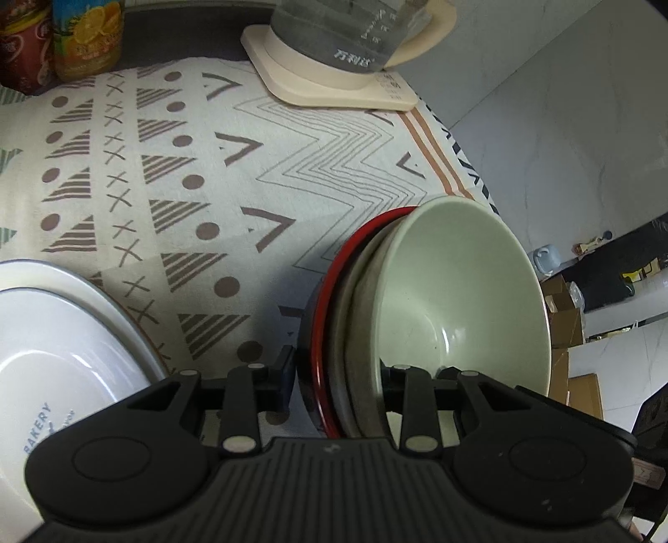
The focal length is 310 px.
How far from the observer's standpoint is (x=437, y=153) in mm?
384

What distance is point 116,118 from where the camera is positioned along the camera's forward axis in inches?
7.91

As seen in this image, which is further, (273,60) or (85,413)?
(273,60)

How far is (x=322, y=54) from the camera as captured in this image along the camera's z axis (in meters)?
0.248

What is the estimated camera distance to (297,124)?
0.285m

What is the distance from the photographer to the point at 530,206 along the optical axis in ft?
2.644

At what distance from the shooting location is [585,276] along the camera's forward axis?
1302 mm

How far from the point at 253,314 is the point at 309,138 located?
18.4cm

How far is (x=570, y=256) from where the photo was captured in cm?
73.5

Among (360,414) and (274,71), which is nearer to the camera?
(360,414)

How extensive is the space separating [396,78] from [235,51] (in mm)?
226

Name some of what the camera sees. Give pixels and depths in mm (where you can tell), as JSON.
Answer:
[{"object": "cream patterned cloth", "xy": [292, 176], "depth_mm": 259}, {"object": "red bottle", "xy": [23, 45]}, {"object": "orange drink bottle", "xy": [87, 37]}, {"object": "white plate", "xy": [62, 334]}, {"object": "glass kettle", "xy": [358, 37]}]

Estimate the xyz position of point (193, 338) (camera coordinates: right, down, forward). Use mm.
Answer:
(-86, 37, 183)

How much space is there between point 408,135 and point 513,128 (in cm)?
66.7

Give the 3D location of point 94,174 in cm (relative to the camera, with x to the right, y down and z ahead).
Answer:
(-18.2, -8.2, 18.0)

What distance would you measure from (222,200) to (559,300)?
137.1 cm

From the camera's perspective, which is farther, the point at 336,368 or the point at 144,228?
the point at 144,228

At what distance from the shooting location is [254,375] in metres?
0.101
